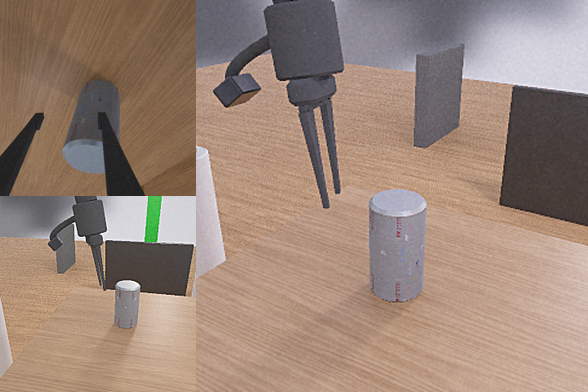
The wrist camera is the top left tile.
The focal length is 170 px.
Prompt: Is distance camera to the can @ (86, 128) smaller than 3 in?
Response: No

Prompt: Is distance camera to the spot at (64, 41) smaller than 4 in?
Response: No

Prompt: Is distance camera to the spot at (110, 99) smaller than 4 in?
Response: No

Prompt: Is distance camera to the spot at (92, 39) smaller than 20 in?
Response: Yes

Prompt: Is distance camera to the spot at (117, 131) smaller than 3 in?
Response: No

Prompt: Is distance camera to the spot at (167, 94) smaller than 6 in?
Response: No

